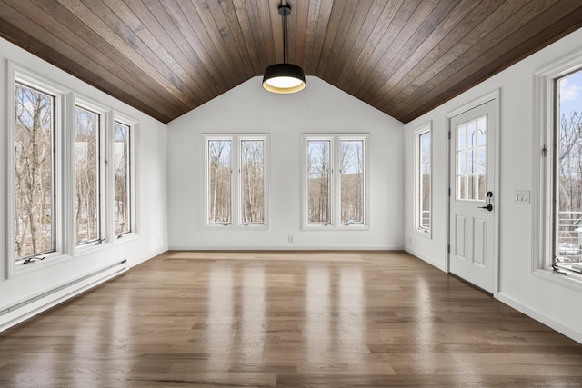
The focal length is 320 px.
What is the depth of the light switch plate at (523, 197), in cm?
296.1
